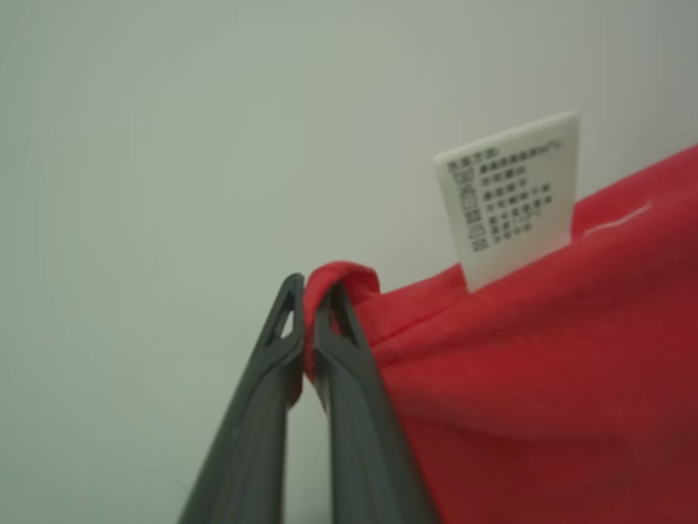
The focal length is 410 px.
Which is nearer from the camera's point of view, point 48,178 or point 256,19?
point 48,178

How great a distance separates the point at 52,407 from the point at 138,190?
21.9 cm

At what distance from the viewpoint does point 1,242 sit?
322mm

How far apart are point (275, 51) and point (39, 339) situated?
34.8cm

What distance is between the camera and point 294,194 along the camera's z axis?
0.387m

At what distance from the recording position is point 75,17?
13.10 inches

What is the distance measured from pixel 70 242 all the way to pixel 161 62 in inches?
7.35

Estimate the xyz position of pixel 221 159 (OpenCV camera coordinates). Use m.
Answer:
(-0.121, -0.097, 0.368)

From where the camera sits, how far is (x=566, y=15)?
424mm

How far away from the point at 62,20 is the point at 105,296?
0.256 m

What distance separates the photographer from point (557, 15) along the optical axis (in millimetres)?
422

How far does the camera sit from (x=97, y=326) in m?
0.344

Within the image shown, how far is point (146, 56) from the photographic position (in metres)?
0.350

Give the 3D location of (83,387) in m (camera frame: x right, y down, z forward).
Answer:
(-0.249, 0.118, 0.340)

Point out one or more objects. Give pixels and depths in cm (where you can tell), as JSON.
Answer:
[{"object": "white care label", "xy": [510, 195]}, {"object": "garment", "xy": [601, 407]}, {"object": "pale wall", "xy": [20, 166], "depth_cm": 32.4}]

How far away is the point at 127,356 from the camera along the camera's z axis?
0.353 meters
